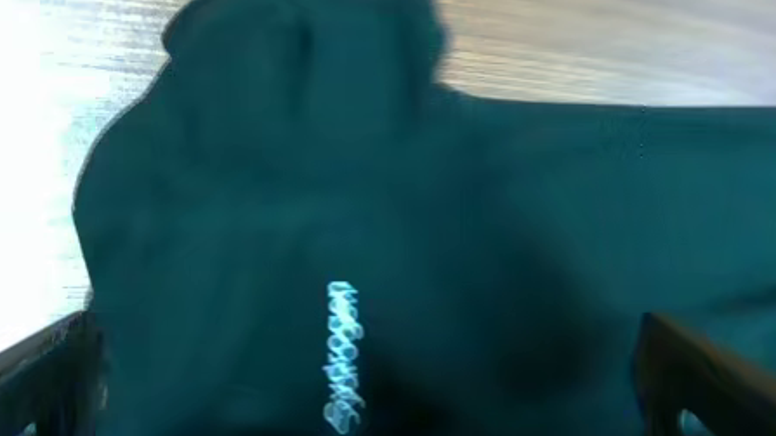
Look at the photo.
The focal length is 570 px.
If the hand keeps moving straight where it points, how far until the fingertips are level with the green garment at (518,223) (inches)?

6.7

How far left or right of the fingertips is the green garment (inches)?

2.9 to the right

